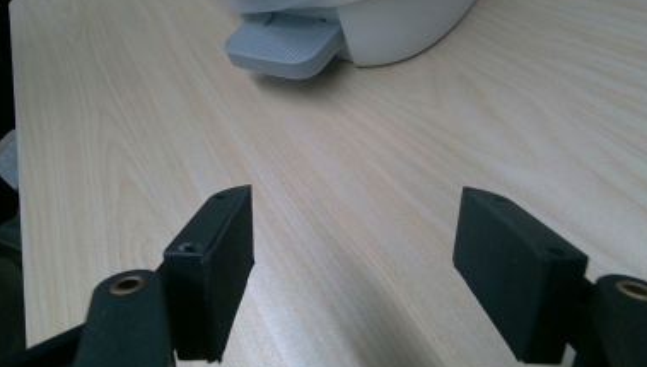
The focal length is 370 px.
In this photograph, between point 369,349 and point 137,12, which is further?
point 137,12

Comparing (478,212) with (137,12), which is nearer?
(478,212)

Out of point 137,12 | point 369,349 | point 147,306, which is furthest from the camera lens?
point 137,12

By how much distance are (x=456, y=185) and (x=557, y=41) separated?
0.100 metres

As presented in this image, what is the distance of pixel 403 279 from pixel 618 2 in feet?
0.609

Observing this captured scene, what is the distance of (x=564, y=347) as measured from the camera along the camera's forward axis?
0.070 m

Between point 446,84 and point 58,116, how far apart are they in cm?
28.1

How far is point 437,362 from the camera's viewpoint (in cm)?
12.7

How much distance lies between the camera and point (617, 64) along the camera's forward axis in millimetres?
174

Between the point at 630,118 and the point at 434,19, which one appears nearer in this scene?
the point at 630,118

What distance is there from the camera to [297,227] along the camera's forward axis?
171mm

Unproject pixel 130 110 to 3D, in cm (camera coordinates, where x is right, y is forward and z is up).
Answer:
(-13.6, 25.9, 5.2)

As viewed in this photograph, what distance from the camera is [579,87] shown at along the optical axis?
17.2cm

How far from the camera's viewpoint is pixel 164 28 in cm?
31.1

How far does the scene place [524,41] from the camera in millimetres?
197

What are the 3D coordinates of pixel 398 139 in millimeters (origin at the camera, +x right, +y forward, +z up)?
(37, 184, 22)

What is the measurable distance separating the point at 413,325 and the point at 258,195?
0.096 m

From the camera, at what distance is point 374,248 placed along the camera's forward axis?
0.156 m

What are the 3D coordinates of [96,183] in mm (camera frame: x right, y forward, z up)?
(-140, 226, 0)

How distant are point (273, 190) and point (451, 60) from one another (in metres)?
0.119

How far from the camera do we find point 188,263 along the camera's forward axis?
6.7cm

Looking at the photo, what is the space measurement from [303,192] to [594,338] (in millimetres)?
133

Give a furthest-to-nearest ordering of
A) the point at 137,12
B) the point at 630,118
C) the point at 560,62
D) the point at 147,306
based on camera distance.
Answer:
1. the point at 137,12
2. the point at 560,62
3. the point at 630,118
4. the point at 147,306
